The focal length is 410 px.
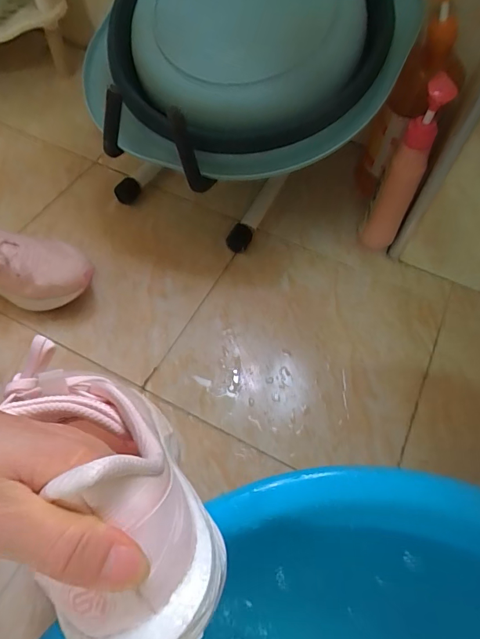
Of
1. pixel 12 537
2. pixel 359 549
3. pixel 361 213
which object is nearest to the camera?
pixel 12 537

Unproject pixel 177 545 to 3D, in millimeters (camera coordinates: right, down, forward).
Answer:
(-27, 98, 176)

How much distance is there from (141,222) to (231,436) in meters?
0.36

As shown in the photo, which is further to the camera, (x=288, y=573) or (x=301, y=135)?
(x=301, y=135)

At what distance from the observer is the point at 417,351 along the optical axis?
532mm

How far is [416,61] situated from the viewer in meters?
0.56

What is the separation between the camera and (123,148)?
49.7 cm

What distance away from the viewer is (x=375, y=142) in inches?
24.05

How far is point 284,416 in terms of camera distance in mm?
474

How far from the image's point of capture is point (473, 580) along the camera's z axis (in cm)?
29.0

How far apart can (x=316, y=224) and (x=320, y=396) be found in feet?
0.92

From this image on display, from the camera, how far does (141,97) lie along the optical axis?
1.599ft

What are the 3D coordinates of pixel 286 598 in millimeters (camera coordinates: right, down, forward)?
(31, 187, 273)

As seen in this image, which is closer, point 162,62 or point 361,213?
point 162,62

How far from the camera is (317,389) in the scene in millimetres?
502

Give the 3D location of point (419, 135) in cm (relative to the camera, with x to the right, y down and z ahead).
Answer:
(21.7, -22.2, 49.0)

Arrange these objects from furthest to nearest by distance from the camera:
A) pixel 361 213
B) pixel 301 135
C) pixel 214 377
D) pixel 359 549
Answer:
pixel 361 213
pixel 214 377
pixel 301 135
pixel 359 549

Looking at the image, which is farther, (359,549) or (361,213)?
(361,213)

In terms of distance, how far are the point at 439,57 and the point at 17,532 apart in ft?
2.25

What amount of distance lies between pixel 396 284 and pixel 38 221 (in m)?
0.54

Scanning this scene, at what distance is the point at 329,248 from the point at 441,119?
0.695ft

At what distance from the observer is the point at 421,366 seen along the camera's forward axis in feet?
1.70

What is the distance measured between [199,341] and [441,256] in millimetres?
362
